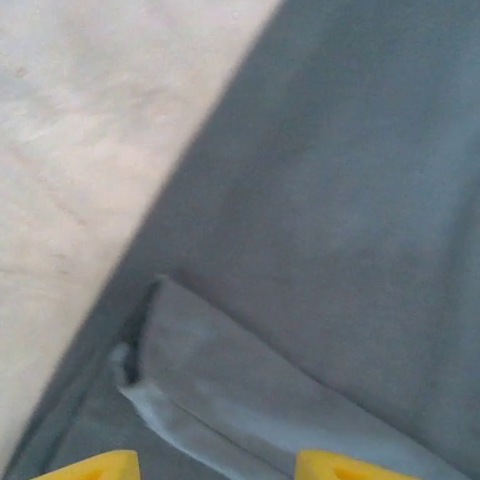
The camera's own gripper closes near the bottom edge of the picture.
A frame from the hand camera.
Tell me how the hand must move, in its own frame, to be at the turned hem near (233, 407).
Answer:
0.8cm to the right; 6.0cm down; 9.3cm forward
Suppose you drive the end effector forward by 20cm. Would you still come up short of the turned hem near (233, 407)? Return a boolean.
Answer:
False
